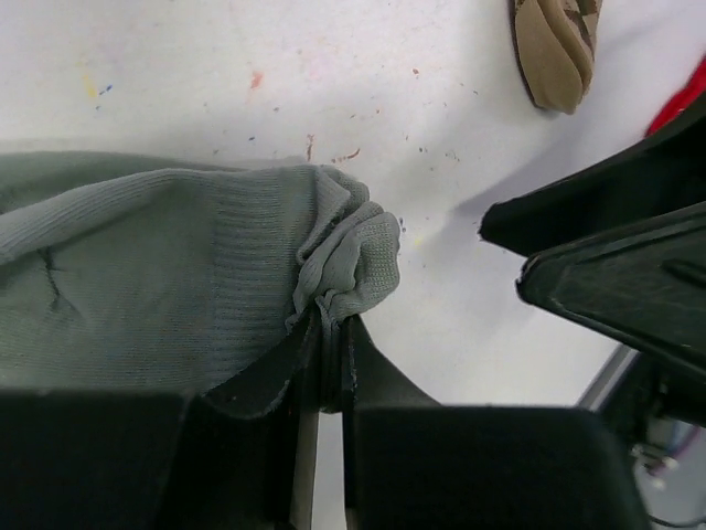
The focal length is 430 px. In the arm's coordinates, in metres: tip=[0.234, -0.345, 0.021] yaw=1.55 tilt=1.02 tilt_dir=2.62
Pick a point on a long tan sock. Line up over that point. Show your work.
Long tan sock: at (555, 30)
Going straight down, the gripper lands at: (321, 316)
Gap right in the picture ≈ 0.107 m
Gap up in the picture ≈ 0.125 m
Picture right, in the arm's axes = (cos(yaw), sin(yaw)) = (cos(1.55), sin(1.55)) = (0.021, 1.000)
Picture up, in the arm's axes = (-sin(yaw), cos(yaw)) = (-1.000, 0.021)
Move = gap right × picture right + gap up × picture up = 0.107 × (0.021, 1.000) + 0.125 × (-1.000, 0.021) = (-0.123, 0.110) m
New position = tip + move = (0.234, -0.345) + (-0.123, 0.110) = (0.111, -0.235) m
Length of the move = √((-0.123)² + 0.110²) = 0.165 m
Lined up to begin with (within 0.02 m)? 0.165 ≥ 0.02, so no
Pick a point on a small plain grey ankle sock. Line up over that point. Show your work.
Small plain grey ankle sock: at (150, 275)
Going straight down, the gripper lands at: (321, 316)
Gap right in the picture ≈ -0.057 m
Gap up in the picture ≈ 0.016 m
Picture right, in the arm's axes = (cos(yaw), sin(yaw)) = (cos(1.55), sin(1.55)) = (0.021, 1.000)
Picture up, in the arm's axes = (-sin(yaw), cos(yaw)) = (-1.000, 0.021)
Move = gap right × picture right + gap up × picture up = -0.057 × (0.021, 1.000) + 0.016 × (-1.000, 0.021) = (-0.017, -0.057) m
New position = tip + move = (0.234, -0.345) + (-0.017, -0.057) = (0.217, -0.402) m
Length of the move = √((-0.017)² + (-0.057)²) = 0.059 m
Lined up to begin with (within 0.02 m)? 0.059 ≥ 0.02, so no
